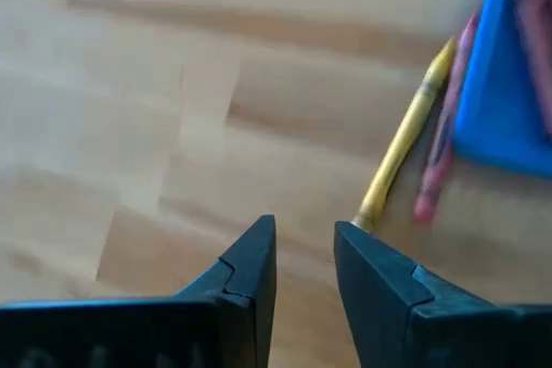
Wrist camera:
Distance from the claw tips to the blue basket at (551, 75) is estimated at 10.9 centimetres.
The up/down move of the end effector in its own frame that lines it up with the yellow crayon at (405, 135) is 1.8 centimetres up.
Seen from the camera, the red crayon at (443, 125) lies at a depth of 14.5 centimetres.
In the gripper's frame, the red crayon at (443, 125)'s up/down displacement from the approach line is 2.3 centimetres up.
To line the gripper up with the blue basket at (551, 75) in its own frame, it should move 9.1 centimetres right and 4.4 centimetres up.
